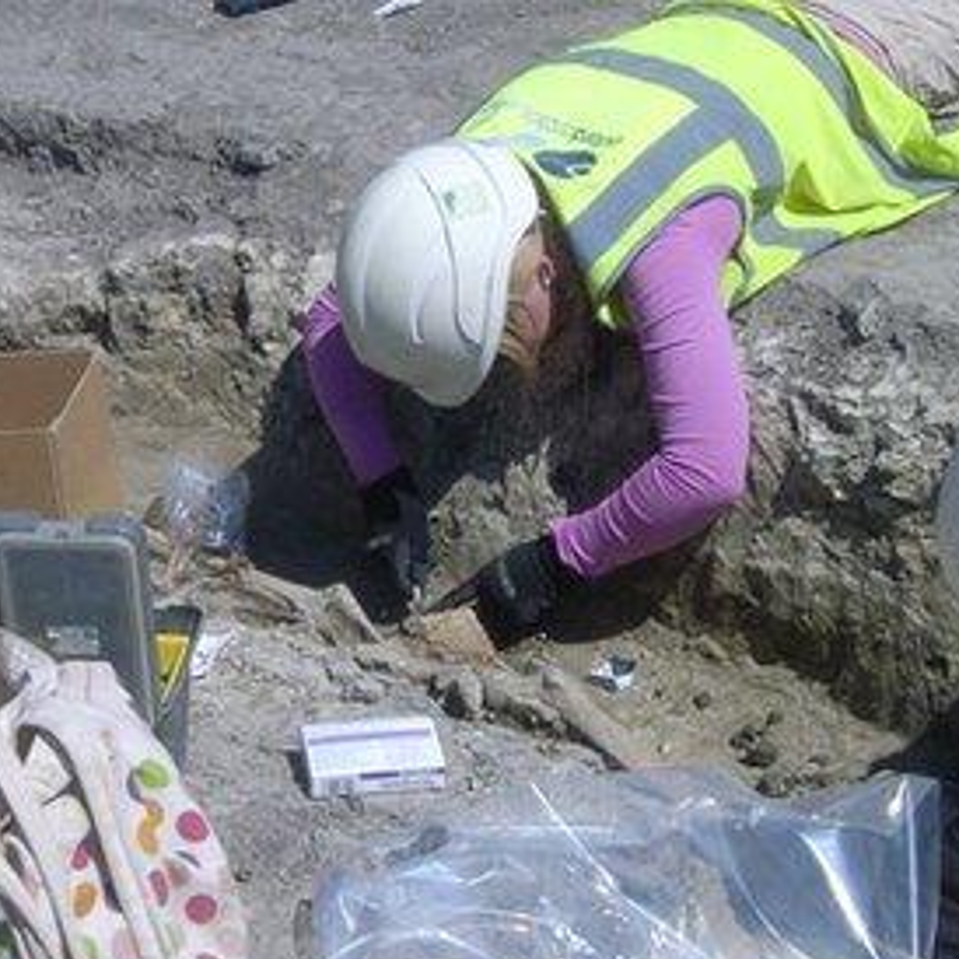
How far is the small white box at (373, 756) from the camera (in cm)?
357.8
